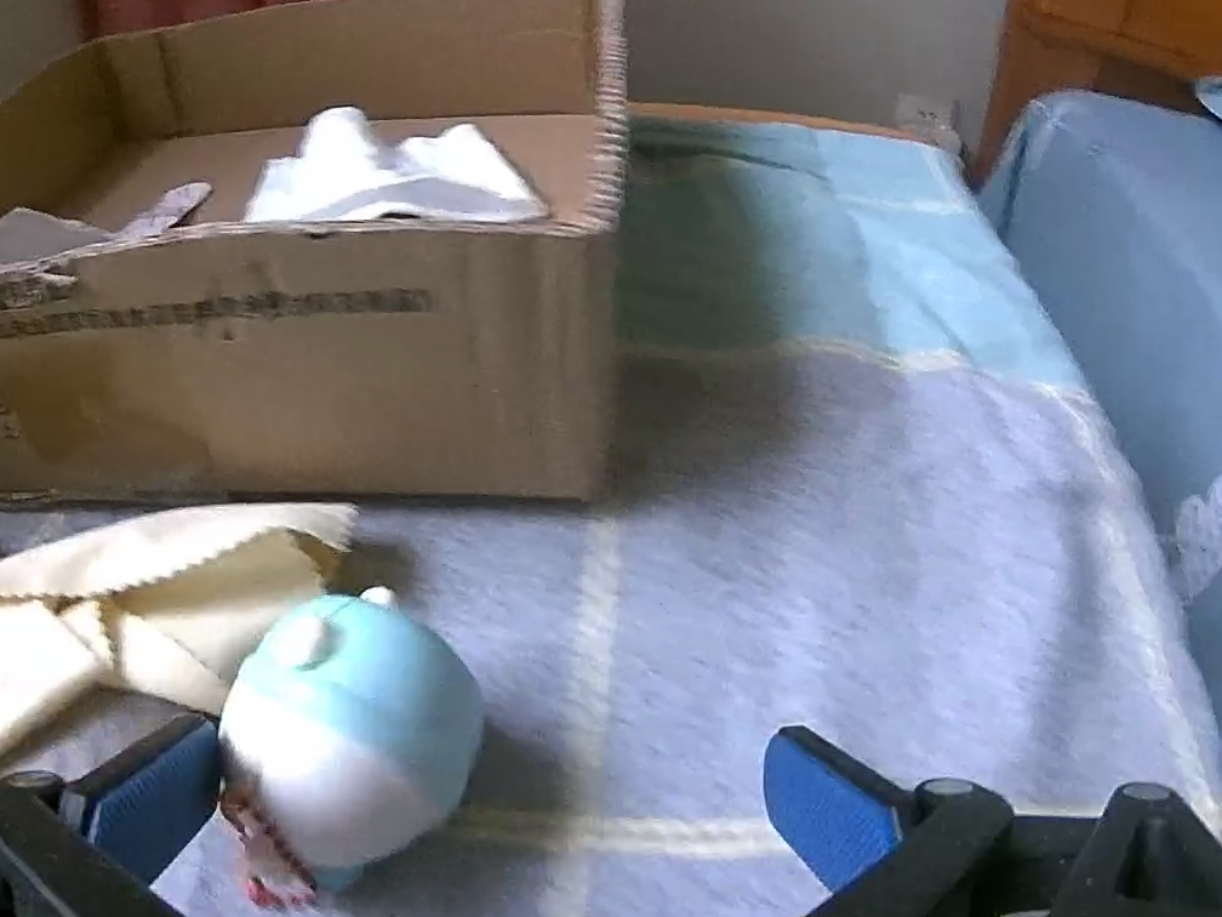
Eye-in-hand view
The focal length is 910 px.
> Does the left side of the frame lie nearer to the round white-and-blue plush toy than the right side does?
Yes.
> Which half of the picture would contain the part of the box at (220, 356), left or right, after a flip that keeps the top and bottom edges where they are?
Right.
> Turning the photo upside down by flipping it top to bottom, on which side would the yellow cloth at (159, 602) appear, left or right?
Left.
